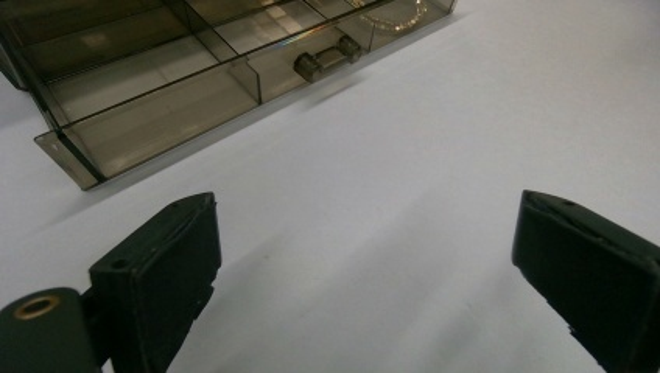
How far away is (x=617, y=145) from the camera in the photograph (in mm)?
166

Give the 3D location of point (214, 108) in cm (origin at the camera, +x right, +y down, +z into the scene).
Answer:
(-4.9, -3.3, 14.1)

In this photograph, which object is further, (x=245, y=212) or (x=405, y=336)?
(x=245, y=212)

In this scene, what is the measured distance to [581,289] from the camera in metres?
0.067

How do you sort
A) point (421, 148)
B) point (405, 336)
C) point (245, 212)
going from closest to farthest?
point (405, 336) → point (245, 212) → point (421, 148)

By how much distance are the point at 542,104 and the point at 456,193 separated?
0.083m

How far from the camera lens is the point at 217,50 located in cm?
17.6

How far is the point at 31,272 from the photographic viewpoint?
11.1 centimetres

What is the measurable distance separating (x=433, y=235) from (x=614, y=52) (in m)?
0.192

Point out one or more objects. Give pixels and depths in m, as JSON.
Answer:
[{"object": "knob", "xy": [327, 58], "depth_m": 0.158}]

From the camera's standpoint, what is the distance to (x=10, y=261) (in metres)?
0.112

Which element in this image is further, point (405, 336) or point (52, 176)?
point (52, 176)

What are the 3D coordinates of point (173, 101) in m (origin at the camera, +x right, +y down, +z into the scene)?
(-0.058, -0.032, 0.125)

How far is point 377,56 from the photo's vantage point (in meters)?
0.190

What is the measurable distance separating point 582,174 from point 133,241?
179 millimetres

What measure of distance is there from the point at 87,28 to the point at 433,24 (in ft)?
0.623

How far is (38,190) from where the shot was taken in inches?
5.02

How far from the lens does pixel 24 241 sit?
116 millimetres
